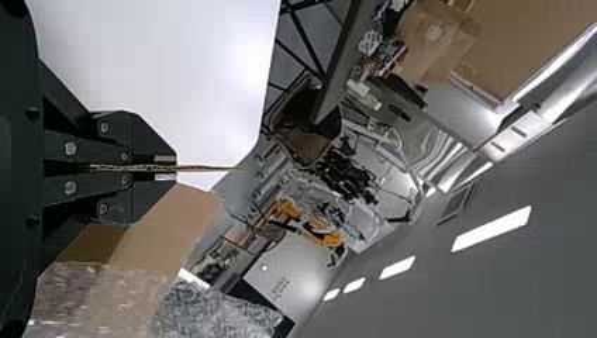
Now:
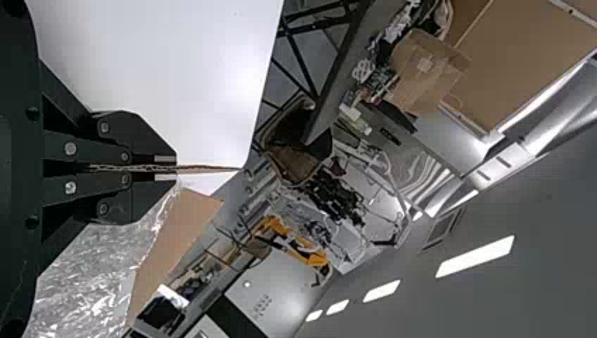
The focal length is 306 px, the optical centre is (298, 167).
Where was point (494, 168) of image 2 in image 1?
[509, 138]
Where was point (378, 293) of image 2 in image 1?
[393, 270]
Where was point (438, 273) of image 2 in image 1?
[454, 248]
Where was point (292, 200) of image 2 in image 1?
[303, 183]
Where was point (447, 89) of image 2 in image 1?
[457, 57]
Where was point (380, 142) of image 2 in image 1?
[390, 119]
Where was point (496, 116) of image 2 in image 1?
[510, 83]
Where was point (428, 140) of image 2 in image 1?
[438, 114]
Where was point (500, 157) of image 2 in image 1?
[515, 126]
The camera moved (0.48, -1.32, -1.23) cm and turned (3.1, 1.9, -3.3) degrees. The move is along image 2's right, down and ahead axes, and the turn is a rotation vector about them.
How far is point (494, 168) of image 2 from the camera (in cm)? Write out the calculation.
Match in image 1: (509, 138)
Lens distortion: small
Without the rotation = (509, 138) rotated by (-3.1, -1.9, 3.3) degrees = (495, 167)
Shift in x = 495 - 494 = 1 px, too small to triangulate
Depth ≈ 385.6 cm
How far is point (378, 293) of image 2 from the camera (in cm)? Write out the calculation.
Match in image 1: (393, 270)
Lens distortion: small
Without the rotation = (393, 270) rotated by (-3.1, -1.9, 3.3) degrees = (377, 293)
Shift in x = 377 - 378 = -1 px, too small to triangulate
Depth ≈ 567.8 cm
